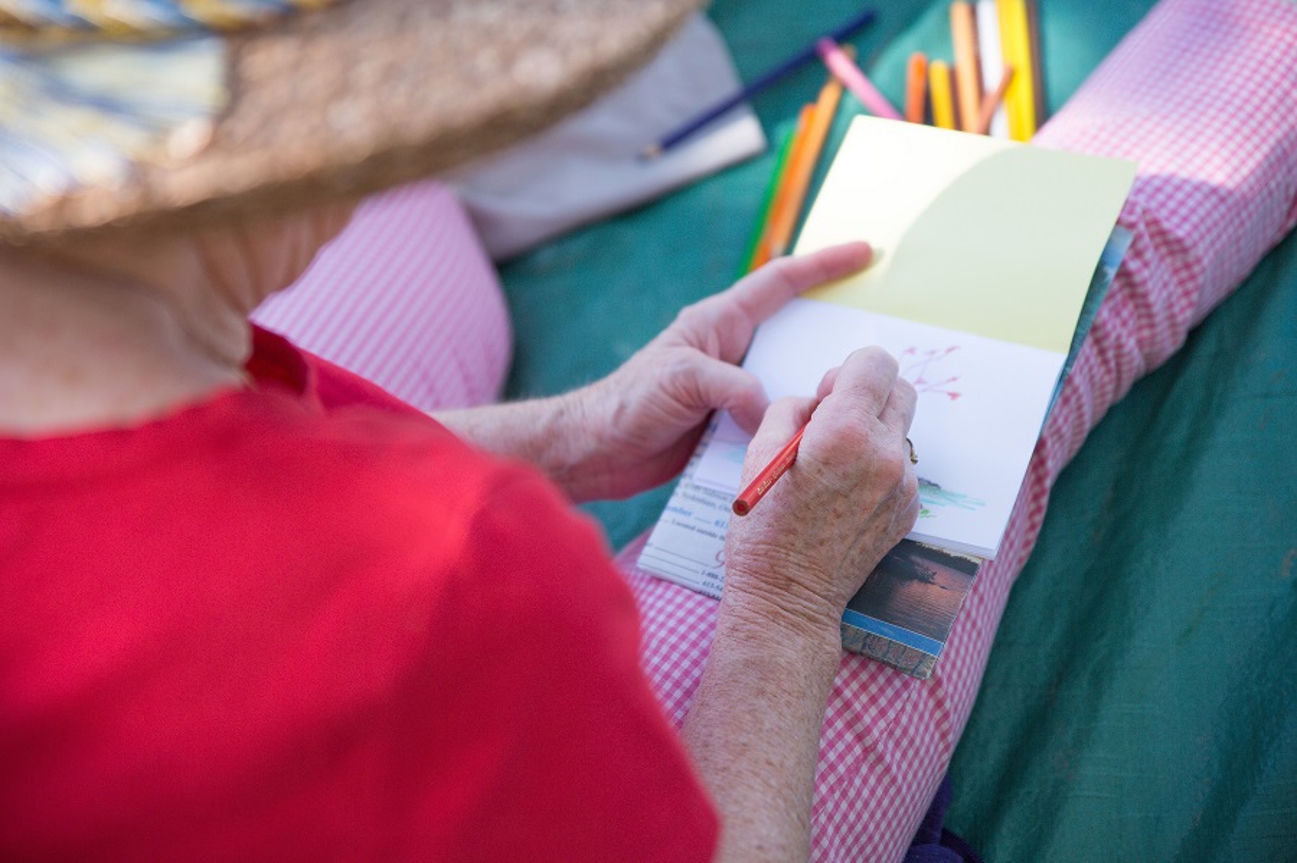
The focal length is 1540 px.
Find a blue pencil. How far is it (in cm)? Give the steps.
Position in the image: (754, 85)
Edge pixels: (644, 157), (872, 13)
Apparent size = sqrt((872 - 644)^2 + (157 - 13)^2) = 270 px
Actual size: about 17.3 cm
Distance from the camera = focal length * actual size / apparent size = 1540 * 17.3 / 270 = 98.7 cm
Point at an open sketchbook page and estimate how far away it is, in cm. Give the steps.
Position in the image: (947, 303)
Edge pixels: (912, 536), (995, 143)
Apparent size = sqrt((995 - 912)^2 + (536 - 143)^2) = 402 px
Actual size: about 19.3 cm
Distance from the camera = focal length * actual size / apparent size = 1540 * 19.3 / 402 = 73.9 cm
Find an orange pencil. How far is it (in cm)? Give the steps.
Position in the image: (803, 167)
Edge pixels: (771, 257), (835, 78)
Apparent size = sqrt((835 - 771)^2 + (257 - 78)^2) = 190 px
Actual size: about 11.6 cm
Distance from the camera = focal length * actual size / apparent size = 1540 * 11.6 / 190 = 94.0 cm
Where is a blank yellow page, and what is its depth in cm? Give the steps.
Position in the image: (967, 229)
Edge pixels: (814, 206), (1103, 247)
Apparent size = sqrt((1103 - 814)^2 + (247 - 206)^2) = 292 px
Actual size: about 14.2 cm
Distance from the camera = focal length * actual size / apparent size = 1540 * 14.2 / 292 = 74.9 cm
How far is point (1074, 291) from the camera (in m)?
0.723
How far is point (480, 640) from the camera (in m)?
0.529
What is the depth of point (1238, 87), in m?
0.778
